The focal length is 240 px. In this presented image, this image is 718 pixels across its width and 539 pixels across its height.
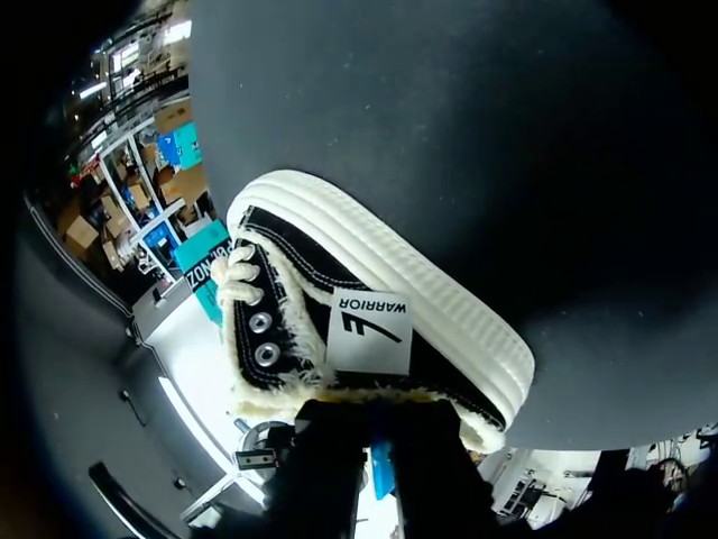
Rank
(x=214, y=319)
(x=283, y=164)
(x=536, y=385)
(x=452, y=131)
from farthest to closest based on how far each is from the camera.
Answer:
(x=214, y=319) → (x=283, y=164) → (x=536, y=385) → (x=452, y=131)

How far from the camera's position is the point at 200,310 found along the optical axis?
288.8 cm

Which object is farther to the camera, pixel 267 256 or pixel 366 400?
pixel 267 256

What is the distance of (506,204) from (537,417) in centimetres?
16.0

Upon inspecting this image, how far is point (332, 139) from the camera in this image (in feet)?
0.35

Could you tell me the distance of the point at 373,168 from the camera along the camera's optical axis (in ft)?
0.34

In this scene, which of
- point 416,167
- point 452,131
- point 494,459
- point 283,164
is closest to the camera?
point 452,131

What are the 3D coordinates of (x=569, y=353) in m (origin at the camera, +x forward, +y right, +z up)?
(0.083, 0.096, -0.033)

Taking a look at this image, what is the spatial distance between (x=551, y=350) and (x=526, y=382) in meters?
0.02

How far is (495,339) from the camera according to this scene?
0.09 m

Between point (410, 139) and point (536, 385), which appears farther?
point (536, 385)

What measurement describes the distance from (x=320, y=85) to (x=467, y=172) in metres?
0.09

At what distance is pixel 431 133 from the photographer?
7.2cm

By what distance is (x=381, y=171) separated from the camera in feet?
0.33

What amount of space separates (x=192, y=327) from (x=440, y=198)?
3789 millimetres

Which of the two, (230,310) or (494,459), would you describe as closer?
(230,310)

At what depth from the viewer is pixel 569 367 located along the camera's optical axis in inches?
3.39

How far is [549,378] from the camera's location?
10.1 cm

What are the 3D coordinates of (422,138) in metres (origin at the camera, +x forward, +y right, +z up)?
(0.076, 0.019, 0.056)

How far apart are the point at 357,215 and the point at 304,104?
0.241 feet

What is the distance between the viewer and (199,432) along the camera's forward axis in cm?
182.3

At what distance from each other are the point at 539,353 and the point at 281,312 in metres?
0.13

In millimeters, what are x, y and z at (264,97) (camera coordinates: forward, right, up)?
(112, -77, 132)
